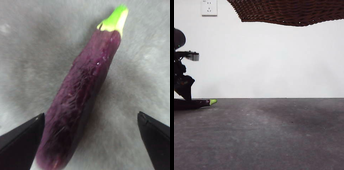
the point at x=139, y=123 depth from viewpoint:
0.13 meters
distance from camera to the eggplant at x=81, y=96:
0.15 meters
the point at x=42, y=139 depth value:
0.15 meters
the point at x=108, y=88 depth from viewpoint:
0.18 meters
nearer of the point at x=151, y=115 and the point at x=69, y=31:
the point at x=151, y=115
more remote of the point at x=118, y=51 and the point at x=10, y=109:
the point at x=10, y=109
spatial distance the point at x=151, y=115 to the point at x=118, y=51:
0.08 meters
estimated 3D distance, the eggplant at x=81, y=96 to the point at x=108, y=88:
0.04 meters
